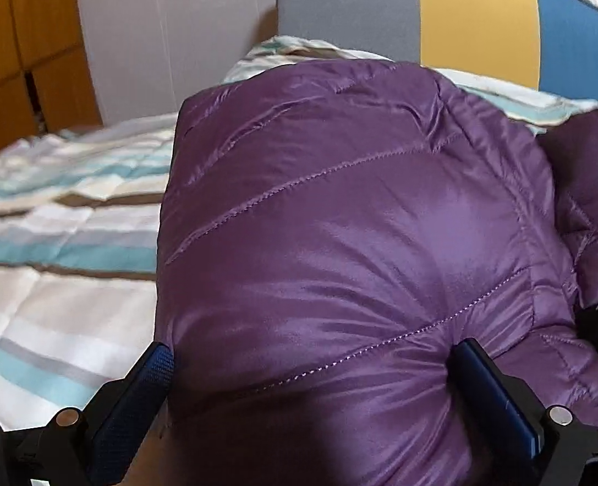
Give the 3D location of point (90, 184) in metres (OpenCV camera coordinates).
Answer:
(-0.220, -0.062, 0.306)

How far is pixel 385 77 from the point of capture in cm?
17.2

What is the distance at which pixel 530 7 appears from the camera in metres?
0.64

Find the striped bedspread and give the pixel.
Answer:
(17, 236)

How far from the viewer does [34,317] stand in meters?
0.18

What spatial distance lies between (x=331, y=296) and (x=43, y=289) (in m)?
0.23

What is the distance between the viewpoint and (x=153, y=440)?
127 millimetres

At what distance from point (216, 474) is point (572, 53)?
49.09 inches

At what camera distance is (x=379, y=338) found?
9.9 centimetres

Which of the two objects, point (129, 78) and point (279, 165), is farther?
point (129, 78)

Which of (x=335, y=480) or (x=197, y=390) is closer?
(x=335, y=480)

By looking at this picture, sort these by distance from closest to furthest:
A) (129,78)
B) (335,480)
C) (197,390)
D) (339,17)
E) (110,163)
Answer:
(335,480)
(197,390)
(110,163)
(339,17)
(129,78)

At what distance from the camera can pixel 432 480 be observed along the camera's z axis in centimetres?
7.2

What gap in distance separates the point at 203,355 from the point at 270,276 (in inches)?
1.30

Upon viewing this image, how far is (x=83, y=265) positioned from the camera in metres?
0.22

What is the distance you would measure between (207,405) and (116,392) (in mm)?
29

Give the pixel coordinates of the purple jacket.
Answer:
(346, 236)

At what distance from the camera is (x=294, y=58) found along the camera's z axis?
27.81 inches

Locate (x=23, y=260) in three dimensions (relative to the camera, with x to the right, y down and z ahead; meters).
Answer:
(-0.248, 0.013, 0.230)
